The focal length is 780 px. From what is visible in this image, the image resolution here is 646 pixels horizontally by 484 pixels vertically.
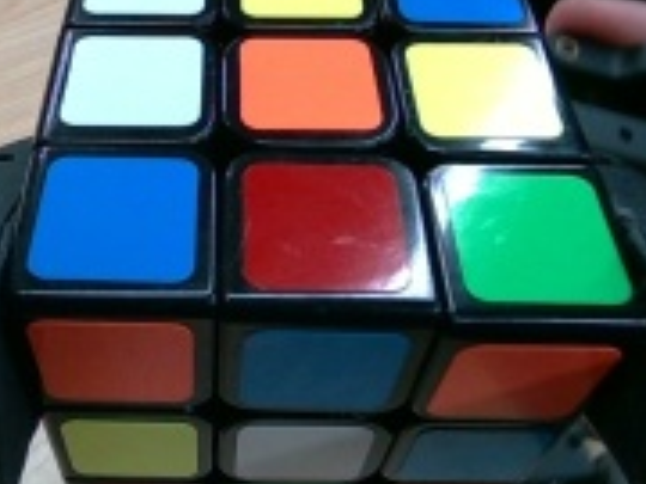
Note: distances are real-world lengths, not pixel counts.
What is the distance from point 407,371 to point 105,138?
1.55 inches

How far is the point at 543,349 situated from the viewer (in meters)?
0.076

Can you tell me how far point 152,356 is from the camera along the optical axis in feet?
0.247

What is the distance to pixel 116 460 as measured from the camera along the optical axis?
9.3cm

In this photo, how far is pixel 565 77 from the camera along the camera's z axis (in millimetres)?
172

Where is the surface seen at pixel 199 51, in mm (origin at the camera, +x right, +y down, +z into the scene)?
(-15, -23, 90)

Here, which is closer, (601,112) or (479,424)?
(479,424)

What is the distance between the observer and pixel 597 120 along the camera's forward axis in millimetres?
166

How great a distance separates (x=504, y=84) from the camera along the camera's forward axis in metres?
0.092

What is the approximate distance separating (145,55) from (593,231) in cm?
5.2

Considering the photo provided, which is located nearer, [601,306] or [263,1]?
[601,306]

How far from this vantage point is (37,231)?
7.5 cm

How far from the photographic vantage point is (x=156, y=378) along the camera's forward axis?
0.078m

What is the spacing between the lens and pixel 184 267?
2.85 inches

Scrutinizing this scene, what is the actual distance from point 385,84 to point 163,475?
5.4 cm

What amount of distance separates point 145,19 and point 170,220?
3.2cm

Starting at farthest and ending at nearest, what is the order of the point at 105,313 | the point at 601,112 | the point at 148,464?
1. the point at 601,112
2. the point at 148,464
3. the point at 105,313

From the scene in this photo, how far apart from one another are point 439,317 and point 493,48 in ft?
0.128

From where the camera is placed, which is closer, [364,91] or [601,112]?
[364,91]

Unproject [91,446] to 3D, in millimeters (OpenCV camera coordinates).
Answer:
(-27, 24, 90)

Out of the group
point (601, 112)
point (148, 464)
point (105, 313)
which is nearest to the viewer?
point (105, 313)

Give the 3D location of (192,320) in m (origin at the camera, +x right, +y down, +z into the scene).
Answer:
(-0.012, 0.007, 0.071)
